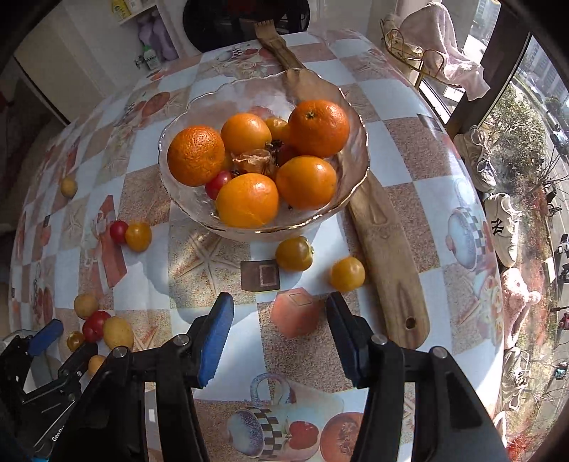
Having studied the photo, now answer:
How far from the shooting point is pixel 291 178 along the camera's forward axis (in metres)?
0.117

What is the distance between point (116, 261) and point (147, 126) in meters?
0.158

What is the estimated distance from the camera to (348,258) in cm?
11.8

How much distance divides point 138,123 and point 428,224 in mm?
316

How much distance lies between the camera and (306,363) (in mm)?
118

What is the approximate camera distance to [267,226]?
0.407 feet

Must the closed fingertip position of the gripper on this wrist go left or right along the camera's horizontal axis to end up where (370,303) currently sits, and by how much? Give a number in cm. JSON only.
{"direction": "right", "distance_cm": 5.6}

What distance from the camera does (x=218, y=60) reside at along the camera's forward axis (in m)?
0.225

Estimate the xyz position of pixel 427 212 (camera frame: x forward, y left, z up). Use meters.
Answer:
(0.129, -0.106, 0.021)

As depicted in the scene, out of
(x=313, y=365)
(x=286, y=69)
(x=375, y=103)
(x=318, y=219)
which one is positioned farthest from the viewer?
(x=286, y=69)

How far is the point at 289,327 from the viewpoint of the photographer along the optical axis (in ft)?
0.411

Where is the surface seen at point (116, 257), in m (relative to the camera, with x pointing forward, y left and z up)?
(0.150, 0.140, -0.013)

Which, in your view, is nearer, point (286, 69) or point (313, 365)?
point (313, 365)

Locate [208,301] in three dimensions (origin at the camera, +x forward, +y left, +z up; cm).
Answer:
(13.4, 4.6, -3.8)

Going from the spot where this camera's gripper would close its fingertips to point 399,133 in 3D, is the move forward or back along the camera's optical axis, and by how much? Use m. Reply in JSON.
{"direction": "forward", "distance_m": 0.021}

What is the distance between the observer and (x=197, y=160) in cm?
10.6

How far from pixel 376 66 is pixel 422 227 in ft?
0.669

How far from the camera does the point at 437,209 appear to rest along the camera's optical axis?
0.128 m

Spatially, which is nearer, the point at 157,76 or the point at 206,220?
the point at 206,220

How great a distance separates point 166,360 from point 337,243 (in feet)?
0.380

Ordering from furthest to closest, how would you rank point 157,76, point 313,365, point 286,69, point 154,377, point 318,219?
point 157,76
point 286,69
point 313,365
point 318,219
point 154,377

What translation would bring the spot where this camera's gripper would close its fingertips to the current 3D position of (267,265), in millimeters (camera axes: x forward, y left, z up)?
(8, 8, 22)

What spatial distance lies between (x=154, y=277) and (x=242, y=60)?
286mm

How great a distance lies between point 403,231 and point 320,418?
133 millimetres

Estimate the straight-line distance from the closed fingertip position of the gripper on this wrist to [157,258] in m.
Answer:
0.097

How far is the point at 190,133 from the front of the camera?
104 millimetres

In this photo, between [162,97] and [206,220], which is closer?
[206,220]
